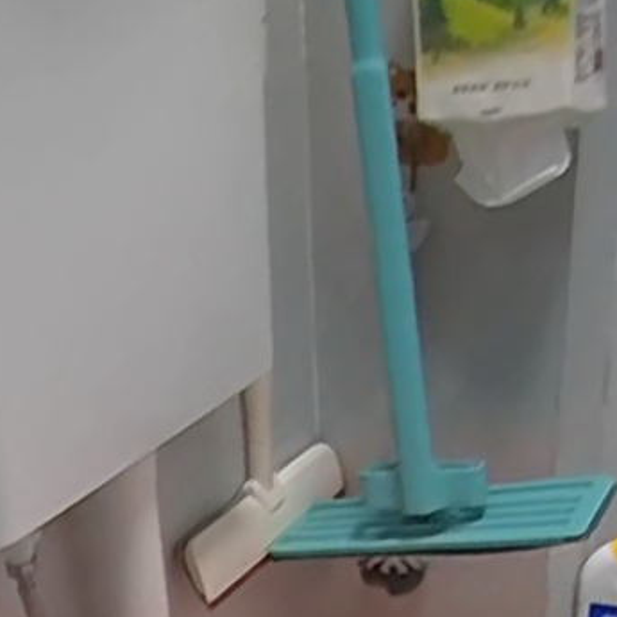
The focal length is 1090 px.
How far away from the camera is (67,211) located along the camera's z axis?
733 millimetres

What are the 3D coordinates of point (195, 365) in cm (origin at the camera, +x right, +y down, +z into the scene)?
(-9.1, 4.6, 87.4)

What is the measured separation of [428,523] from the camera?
1.017 m

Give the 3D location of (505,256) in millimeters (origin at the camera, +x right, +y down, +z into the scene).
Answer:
(188, -49, 1069)

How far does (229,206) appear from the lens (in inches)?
33.89

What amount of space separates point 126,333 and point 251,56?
0.238 m

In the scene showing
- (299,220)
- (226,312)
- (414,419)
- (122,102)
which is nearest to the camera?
(122,102)

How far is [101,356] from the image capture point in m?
0.777

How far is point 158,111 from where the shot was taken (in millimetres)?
781

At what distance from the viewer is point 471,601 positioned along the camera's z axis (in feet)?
4.116

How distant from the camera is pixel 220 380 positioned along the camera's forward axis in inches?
35.98

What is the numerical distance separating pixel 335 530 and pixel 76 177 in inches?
19.62

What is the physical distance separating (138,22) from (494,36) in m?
0.297

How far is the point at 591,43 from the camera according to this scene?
2.917 ft

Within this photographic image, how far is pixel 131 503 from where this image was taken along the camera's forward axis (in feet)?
2.914

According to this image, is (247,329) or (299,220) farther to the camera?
(299,220)

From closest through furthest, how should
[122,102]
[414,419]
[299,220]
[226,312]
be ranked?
[122,102] < [226,312] < [414,419] < [299,220]

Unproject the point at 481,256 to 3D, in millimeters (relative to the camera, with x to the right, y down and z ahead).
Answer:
(170, -50, 1094)

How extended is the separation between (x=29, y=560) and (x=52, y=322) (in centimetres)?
19.0

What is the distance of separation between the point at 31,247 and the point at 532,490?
536 millimetres

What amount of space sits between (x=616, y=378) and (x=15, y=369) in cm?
65.9

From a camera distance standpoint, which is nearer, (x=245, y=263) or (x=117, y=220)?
(x=117, y=220)

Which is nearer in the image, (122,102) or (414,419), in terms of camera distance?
(122,102)
